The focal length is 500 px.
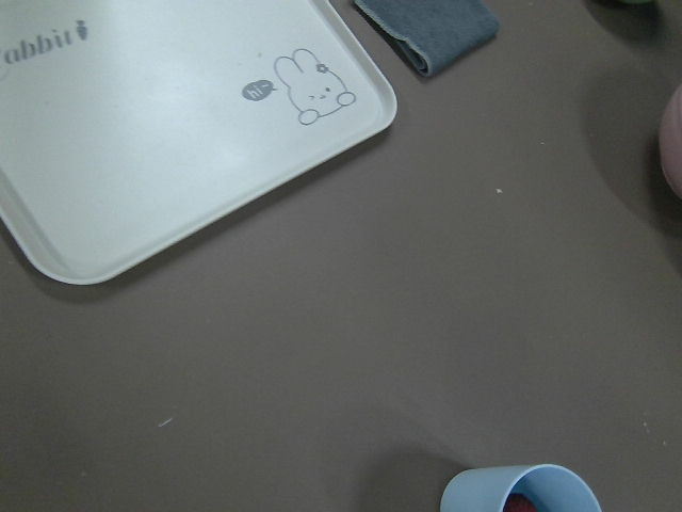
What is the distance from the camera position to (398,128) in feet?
1.429

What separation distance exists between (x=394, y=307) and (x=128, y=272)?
19.2 centimetres

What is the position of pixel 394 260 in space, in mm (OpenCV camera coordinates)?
(42, 2, 395)

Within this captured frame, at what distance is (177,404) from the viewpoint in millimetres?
313

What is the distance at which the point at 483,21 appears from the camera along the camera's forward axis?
49.7cm

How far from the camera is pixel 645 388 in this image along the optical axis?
0.439 meters

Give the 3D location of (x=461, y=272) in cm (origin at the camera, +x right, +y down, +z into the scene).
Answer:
(10.0, 1.1, 41.2)

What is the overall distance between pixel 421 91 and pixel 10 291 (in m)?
0.362

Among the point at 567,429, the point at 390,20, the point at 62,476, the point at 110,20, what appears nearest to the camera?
the point at 62,476

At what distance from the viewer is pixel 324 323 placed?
0.360m

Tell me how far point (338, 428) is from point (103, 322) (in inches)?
6.64

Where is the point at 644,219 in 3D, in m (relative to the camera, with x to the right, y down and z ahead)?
(0.308, -0.040, 0.504)

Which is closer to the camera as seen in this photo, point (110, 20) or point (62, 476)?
point (62, 476)

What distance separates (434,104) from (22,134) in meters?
0.330

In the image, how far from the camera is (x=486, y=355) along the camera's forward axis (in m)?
0.396

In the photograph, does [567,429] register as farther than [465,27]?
No

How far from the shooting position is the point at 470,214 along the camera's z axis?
1.419 ft

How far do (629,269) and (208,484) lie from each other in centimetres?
41.7

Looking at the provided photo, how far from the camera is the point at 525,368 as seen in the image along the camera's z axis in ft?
1.327

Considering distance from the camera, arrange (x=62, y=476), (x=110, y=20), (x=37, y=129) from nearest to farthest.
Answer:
(x=62, y=476)
(x=37, y=129)
(x=110, y=20)

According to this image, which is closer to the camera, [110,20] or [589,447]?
[110,20]

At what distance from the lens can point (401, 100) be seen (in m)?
0.446

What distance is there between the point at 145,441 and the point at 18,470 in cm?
6.7
